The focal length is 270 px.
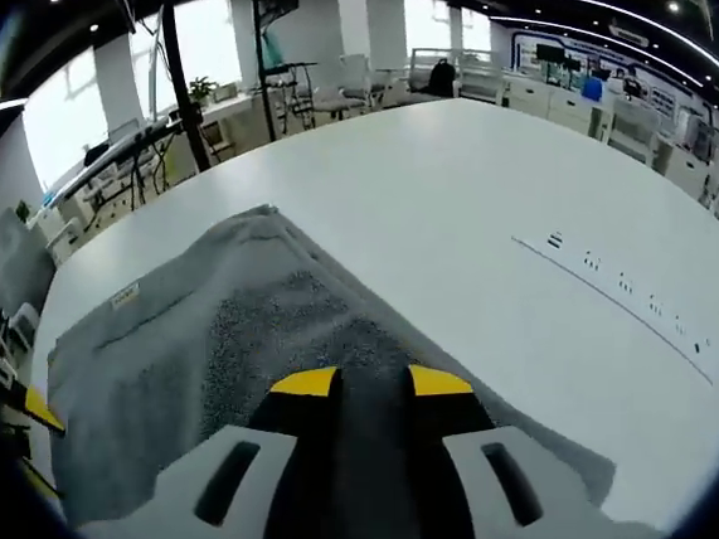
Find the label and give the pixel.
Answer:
[124, 296]

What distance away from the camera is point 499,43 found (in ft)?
12.64

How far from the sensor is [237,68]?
9.878 feet

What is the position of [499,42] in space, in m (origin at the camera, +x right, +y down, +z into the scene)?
(3.266, -5.216, 3.832)

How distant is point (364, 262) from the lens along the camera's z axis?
20.2 cm

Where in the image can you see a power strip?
[615,290]

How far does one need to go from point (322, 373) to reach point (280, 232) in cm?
16.5

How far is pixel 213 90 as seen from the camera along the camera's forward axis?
1972mm

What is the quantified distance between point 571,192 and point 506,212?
133 millimetres

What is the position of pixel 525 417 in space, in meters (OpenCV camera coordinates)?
(0.086, 0.080, 0.105)

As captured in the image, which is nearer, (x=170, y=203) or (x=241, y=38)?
(x=170, y=203)

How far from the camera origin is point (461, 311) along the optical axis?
16.1 centimetres

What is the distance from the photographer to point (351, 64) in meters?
2.48

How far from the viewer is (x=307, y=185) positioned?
304mm

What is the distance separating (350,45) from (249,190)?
4342 millimetres

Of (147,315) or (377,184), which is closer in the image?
(147,315)

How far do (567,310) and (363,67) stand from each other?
3.25 metres

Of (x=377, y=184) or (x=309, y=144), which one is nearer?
(x=377, y=184)

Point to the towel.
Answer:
(199, 346)

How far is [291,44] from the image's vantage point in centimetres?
311.6
